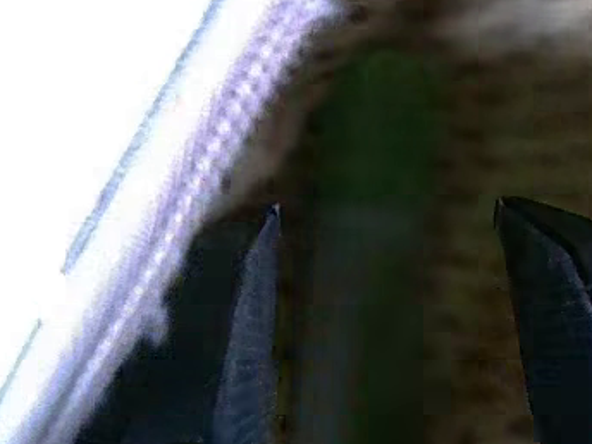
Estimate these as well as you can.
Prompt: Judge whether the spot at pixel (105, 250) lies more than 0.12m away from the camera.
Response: No

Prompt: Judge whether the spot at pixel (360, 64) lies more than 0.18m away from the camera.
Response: No

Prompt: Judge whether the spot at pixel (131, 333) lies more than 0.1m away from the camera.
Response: No

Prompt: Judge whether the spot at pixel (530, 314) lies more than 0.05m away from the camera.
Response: Yes

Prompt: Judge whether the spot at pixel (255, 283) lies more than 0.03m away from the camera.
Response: Yes

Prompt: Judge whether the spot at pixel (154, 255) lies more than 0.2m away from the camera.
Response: No

